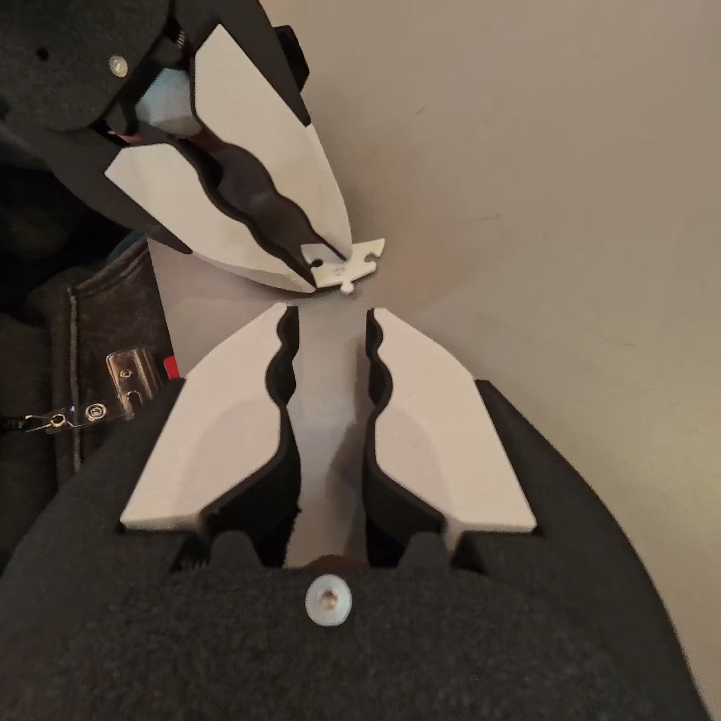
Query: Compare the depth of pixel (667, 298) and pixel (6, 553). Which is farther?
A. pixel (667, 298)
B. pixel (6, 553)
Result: B
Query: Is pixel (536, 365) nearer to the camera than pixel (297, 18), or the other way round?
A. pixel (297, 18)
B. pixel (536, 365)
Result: B
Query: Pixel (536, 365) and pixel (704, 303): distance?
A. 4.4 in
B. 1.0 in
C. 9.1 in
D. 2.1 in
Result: D
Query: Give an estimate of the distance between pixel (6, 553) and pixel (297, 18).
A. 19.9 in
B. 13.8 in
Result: B
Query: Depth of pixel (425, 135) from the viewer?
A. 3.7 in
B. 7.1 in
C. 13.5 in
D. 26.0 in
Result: B
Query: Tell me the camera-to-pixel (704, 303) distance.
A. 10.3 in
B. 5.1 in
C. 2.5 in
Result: B
